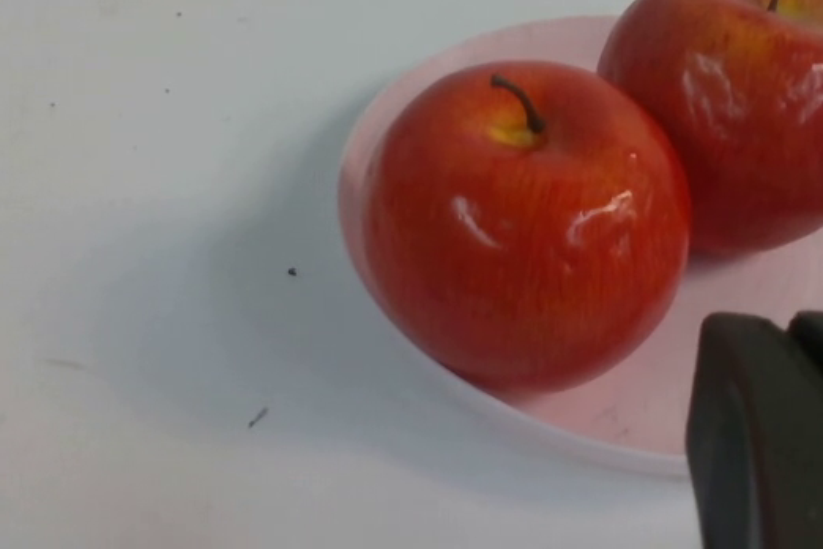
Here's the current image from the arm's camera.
Operator: Ignore everything else; how wide is the apple near <527, 197>?
Robot: I'd estimate 3.0 inches.
Operator: Depth reading at the apple near <527, 197>?
Robot: 8.0 inches from the camera.
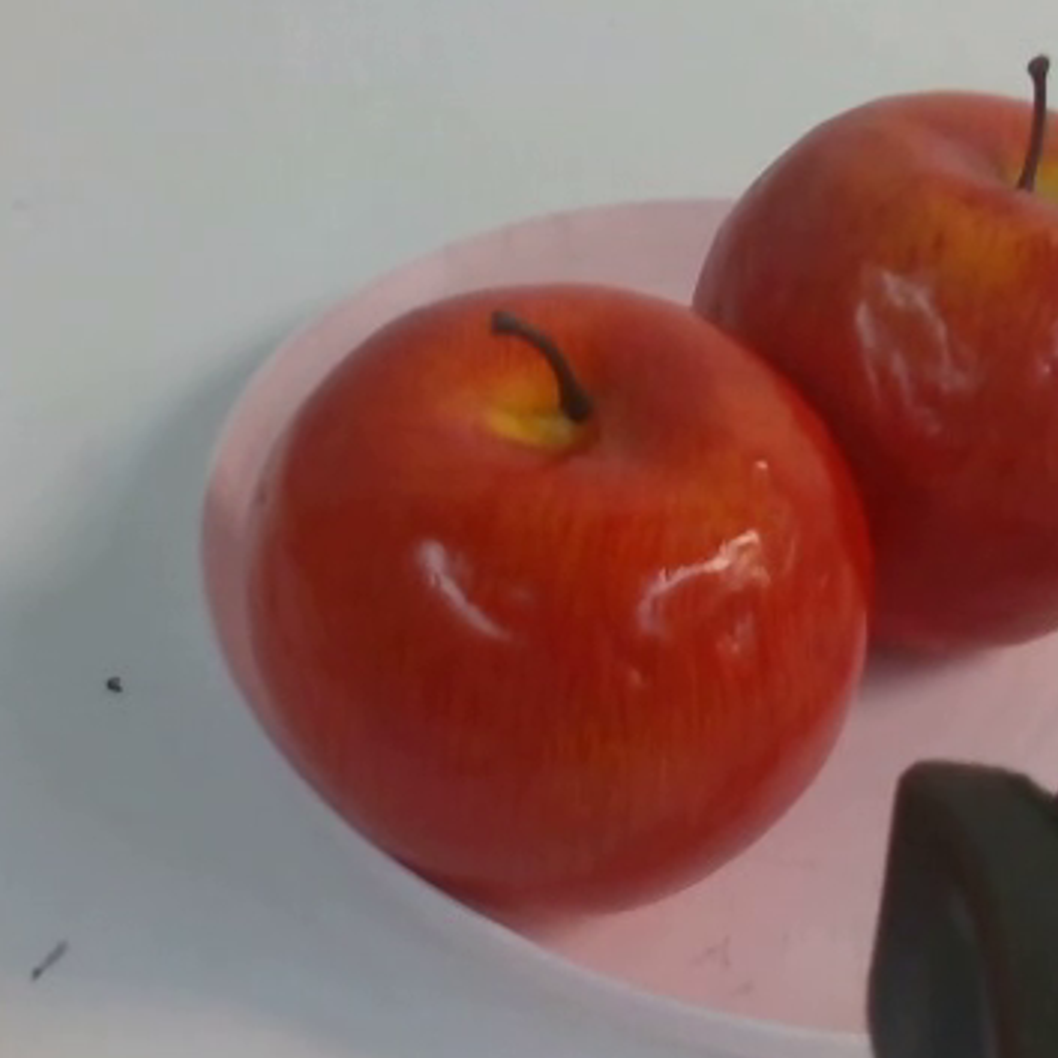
Operator: Depth reading at the apple near <558, 537>?
Robot: 8.0 inches from the camera.
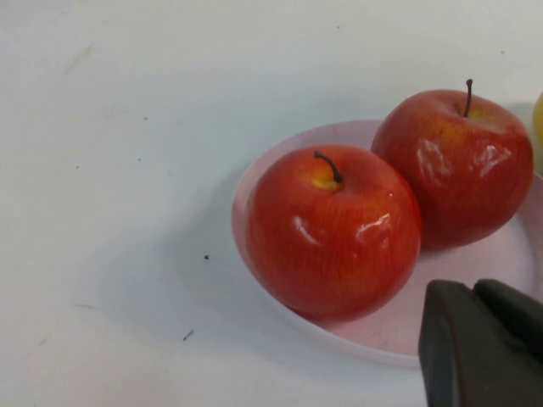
Operator: Depth reading at the apple near <334, 224>?
Robot: 7.9 inches from the camera.
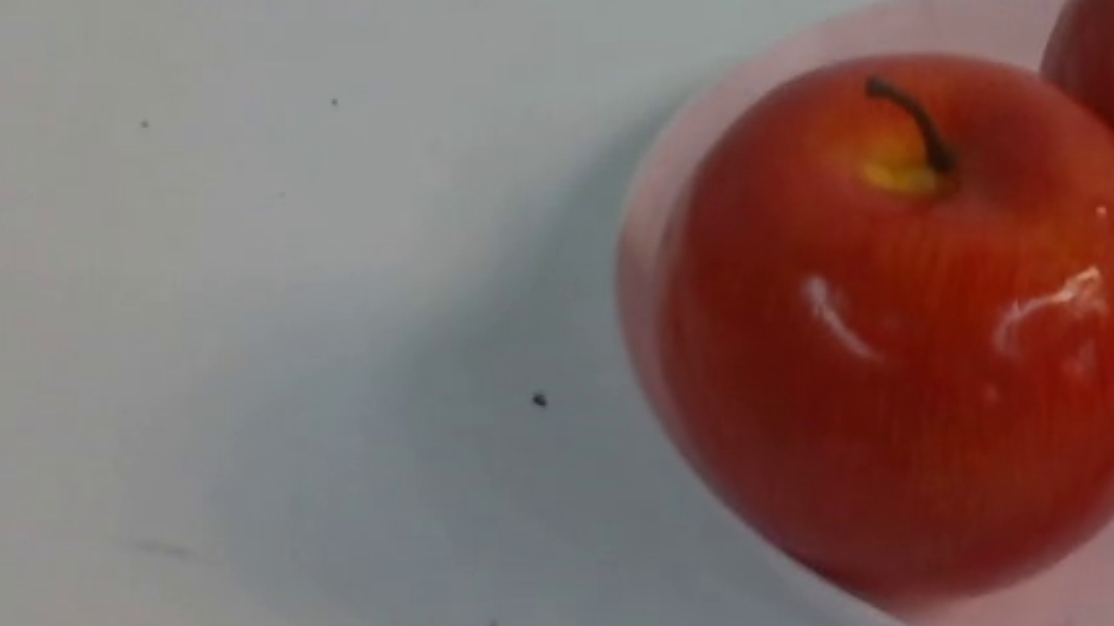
Operator: Depth reading at the apple near <930, 300>?
Robot: 7.9 inches from the camera.
